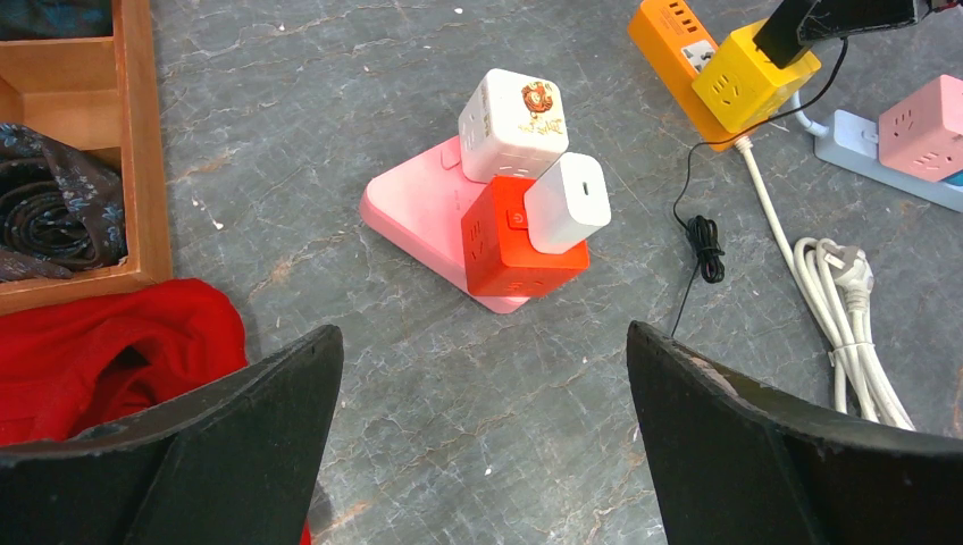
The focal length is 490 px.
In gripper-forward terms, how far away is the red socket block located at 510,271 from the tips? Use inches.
about 3.9 in
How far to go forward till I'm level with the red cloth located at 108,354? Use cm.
about 4.2 cm
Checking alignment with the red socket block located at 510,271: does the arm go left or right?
right
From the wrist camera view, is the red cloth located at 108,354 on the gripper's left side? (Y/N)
Y
